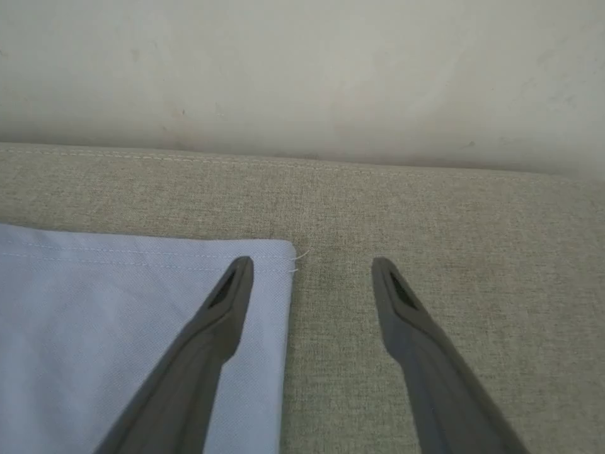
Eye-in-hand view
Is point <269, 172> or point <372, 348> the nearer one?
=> Point <372, 348>
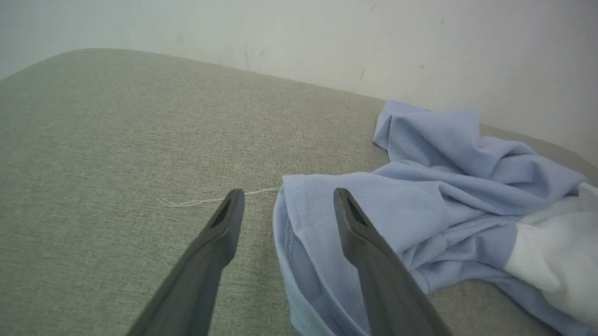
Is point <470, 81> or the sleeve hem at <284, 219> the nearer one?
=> The sleeve hem at <284, 219>
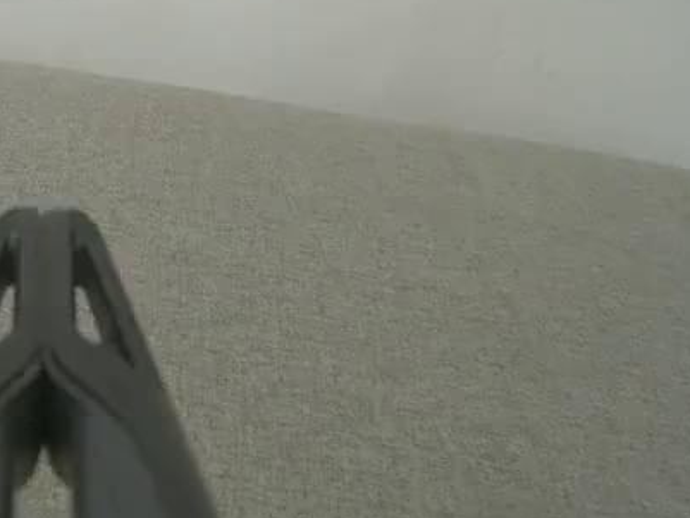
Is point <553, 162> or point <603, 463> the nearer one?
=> Point <603, 463>
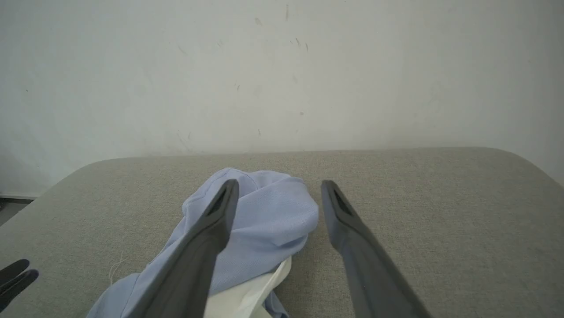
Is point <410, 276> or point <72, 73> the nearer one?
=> Point <410, 276>
